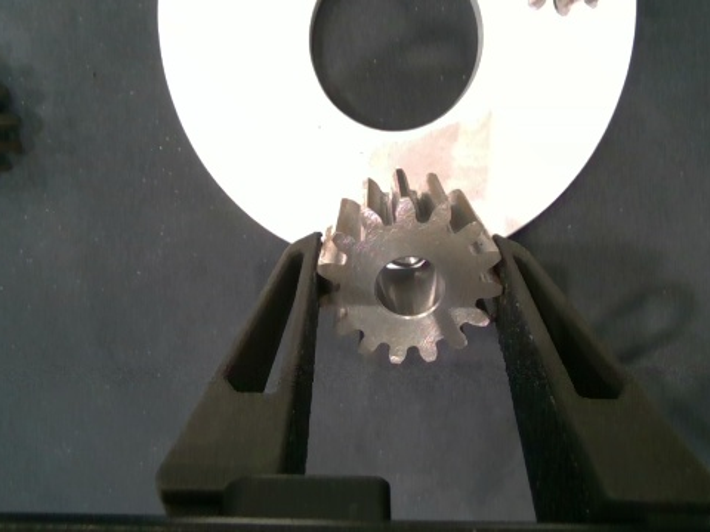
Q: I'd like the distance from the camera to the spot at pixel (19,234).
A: 16.4 centimetres from the camera.
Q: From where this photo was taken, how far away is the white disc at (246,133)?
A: It's about 14.7 centimetres away.
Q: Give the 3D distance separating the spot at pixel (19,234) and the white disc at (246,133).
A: I'd say 8.8 centimetres.
